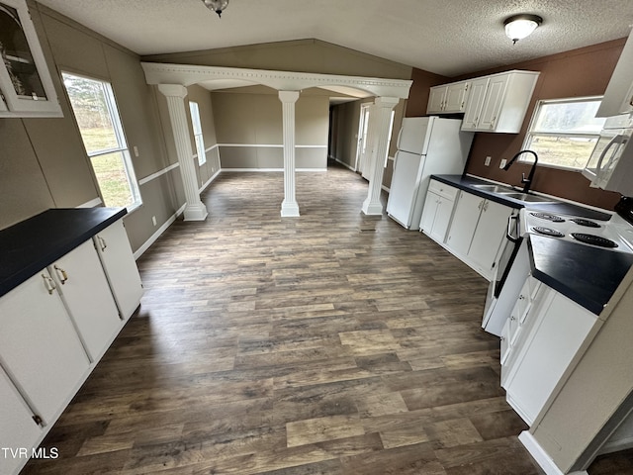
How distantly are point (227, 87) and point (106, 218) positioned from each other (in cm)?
656

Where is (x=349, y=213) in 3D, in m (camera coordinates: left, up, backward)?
(-0.65, 0.48, -4.93)

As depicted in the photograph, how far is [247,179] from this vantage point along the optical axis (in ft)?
24.0

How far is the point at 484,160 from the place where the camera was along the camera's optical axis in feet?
12.2

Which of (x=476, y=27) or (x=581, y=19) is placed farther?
(x=476, y=27)

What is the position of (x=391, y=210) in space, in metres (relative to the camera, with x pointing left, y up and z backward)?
(-1.42, 0.52, -4.74)

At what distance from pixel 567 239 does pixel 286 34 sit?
398 centimetres

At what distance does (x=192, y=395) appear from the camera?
163cm

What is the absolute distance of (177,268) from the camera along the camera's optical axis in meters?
2.98

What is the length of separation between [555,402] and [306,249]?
8.87ft

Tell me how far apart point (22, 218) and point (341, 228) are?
139 inches

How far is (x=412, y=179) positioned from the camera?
13.1 ft

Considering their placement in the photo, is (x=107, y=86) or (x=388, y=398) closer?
(x=388, y=398)

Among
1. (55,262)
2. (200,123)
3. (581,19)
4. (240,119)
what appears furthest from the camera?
(240,119)

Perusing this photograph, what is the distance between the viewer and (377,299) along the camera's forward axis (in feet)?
8.43

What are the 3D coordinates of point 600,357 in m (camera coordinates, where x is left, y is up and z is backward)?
(-1.19, -0.50, -1.05)

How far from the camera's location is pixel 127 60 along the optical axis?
314cm

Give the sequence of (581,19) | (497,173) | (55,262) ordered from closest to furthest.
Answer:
1. (55,262)
2. (581,19)
3. (497,173)

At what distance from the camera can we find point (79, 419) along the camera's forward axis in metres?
1.49

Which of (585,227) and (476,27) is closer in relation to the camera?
(585,227)

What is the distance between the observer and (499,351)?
2.01 m

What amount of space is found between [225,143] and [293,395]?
7.95m

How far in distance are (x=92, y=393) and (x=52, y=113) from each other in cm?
191
